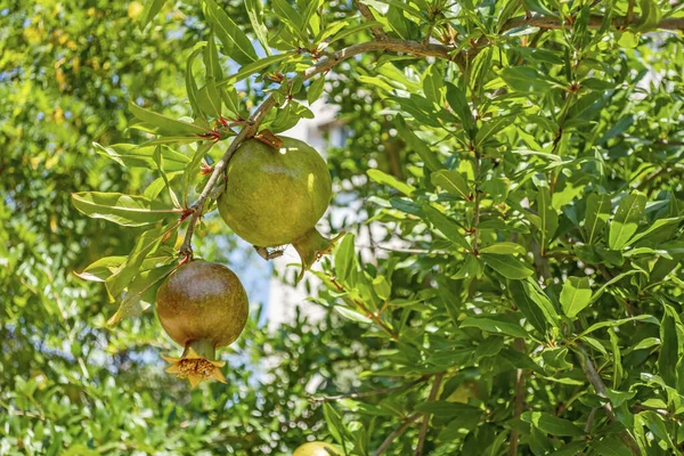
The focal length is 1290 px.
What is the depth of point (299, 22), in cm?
78.2
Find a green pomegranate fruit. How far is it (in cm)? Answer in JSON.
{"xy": [278, 196], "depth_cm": 76.6}
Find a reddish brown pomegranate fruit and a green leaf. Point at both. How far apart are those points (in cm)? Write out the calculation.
Reddish brown pomegranate fruit: pixel (202, 317), depth ≈ 75.7 cm
Green leaf: pixel (121, 208), depth ≈ 78.3 cm
Difference across the image ≈ 8.3 cm
Depth difference = 78.3 - 75.7 = 2.6 cm
Straight-line distance = √(difference across the image² + depth difference²) = √(8.3² + 2.6²) = 8.7 cm
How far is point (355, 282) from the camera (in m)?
1.029
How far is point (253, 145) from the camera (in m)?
0.785
